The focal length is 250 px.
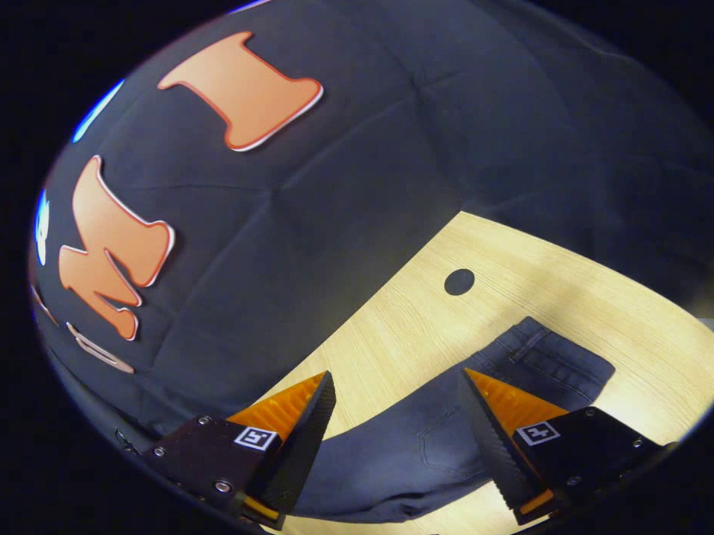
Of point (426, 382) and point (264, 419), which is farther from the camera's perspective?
point (426, 382)

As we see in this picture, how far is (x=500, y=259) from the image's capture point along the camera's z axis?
347mm

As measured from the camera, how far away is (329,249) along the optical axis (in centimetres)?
41.5

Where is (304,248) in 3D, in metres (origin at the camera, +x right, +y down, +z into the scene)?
(-0.086, -0.036, 0.395)

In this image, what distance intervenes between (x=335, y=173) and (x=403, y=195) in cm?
13.3

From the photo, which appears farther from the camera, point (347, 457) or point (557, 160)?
point (557, 160)

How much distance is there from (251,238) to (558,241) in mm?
732

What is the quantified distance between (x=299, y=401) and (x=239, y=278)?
12.84 inches

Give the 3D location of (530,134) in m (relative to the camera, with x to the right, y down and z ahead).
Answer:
(0.345, -0.324, 0.340)

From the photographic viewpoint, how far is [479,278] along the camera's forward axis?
13.96 inches

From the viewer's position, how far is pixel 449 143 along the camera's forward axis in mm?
402

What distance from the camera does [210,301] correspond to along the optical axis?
376 mm

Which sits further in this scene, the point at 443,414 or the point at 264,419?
the point at 443,414

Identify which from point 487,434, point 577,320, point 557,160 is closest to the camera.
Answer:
point 487,434

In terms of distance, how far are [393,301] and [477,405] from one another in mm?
375

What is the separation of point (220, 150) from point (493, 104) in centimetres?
48.4

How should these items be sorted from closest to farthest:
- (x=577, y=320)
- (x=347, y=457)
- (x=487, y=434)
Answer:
(x=487, y=434), (x=577, y=320), (x=347, y=457)

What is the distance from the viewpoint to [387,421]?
28.3 cm

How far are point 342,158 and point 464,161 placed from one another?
0.275 meters

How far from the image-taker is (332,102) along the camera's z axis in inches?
10.98

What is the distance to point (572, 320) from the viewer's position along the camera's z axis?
0.654 ft

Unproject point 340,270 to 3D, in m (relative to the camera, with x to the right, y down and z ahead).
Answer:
(-0.030, 0.007, 0.446)

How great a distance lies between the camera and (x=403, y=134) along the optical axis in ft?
1.157
